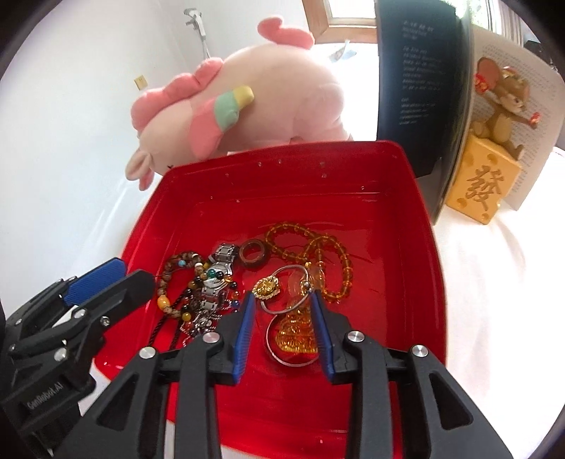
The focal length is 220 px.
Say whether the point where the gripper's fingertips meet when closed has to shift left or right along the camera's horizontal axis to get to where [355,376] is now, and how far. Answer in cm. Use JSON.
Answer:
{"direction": "right", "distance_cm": 2.4}

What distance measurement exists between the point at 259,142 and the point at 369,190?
13.2 centimetres

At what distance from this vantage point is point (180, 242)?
0.247 metres

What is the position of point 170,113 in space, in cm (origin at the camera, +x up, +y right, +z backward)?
(14.7, -13.0, -19.5)

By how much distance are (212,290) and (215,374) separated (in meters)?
0.122

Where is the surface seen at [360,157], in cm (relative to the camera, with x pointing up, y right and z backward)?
(7.7, 7.2, -18.0)

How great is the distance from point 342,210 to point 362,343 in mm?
163

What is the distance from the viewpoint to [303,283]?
0.176 metres

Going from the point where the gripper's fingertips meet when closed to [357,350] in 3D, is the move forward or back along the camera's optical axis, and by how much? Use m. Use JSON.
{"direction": "back", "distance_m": 0.060}

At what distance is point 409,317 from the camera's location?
13.6 centimetres

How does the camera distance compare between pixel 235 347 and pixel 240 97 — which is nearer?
pixel 235 347

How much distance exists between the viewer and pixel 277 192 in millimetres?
239

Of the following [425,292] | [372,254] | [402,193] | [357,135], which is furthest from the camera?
[357,135]

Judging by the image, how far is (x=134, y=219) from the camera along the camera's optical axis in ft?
1.014

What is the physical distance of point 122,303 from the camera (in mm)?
84

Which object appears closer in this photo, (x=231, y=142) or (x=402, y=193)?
(x=402, y=193)

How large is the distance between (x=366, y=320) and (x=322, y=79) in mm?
240

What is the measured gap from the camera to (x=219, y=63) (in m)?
0.178

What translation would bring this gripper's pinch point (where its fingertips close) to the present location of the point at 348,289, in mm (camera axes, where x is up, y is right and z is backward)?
(-4, 54, -41)

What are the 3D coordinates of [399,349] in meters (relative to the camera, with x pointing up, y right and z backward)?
(-0.084, 0.090, -0.134)

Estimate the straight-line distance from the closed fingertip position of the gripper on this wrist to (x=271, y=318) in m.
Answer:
0.053

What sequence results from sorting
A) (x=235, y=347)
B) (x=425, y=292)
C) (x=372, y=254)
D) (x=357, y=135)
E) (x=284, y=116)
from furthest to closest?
(x=357, y=135), (x=284, y=116), (x=372, y=254), (x=425, y=292), (x=235, y=347)

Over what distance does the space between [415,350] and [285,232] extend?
6.64 inches

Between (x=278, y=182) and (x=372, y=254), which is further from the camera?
(x=278, y=182)

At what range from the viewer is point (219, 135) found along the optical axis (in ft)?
0.614

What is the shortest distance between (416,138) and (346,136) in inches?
3.80

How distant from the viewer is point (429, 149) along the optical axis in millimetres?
181
